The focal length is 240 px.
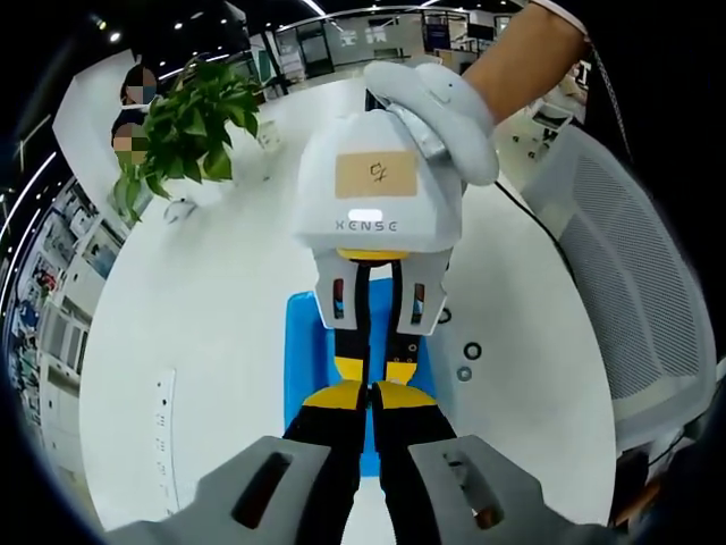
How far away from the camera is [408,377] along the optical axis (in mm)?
152

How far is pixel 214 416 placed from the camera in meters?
0.208

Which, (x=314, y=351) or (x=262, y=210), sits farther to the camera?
(x=262, y=210)

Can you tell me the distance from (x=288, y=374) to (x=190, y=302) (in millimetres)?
265

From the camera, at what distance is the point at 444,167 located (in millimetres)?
77

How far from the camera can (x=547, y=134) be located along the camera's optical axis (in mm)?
1517

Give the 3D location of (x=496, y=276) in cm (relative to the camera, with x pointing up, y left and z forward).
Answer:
(-0.3, -15.4, 26.0)

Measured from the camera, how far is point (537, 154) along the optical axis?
1.598 meters

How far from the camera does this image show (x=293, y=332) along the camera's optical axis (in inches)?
8.19

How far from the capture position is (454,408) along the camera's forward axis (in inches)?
7.46

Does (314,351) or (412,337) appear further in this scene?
(314,351)

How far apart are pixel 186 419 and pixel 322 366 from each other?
219 mm

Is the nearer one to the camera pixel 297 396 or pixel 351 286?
pixel 351 286

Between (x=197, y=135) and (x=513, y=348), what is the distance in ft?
1.899

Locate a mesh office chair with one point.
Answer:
(613, 261)

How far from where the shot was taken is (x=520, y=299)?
23.7 centimetres

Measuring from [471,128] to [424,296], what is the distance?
0.333 ft

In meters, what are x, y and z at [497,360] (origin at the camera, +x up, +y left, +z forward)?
(-0.088, -0.131, 0.206)
